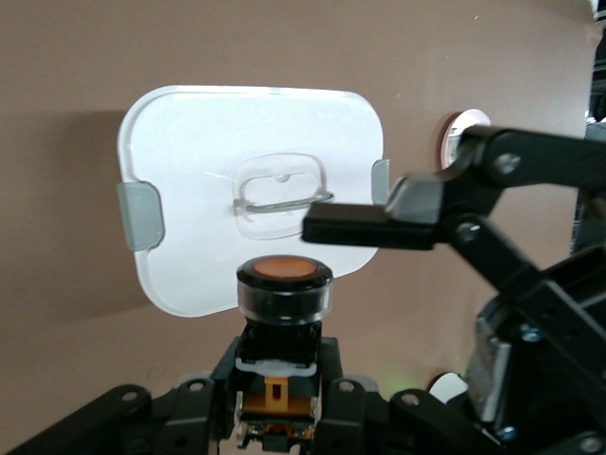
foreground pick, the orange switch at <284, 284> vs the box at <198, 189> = The orange switch
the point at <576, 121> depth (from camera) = 1.118 m
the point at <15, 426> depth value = 0.449 m
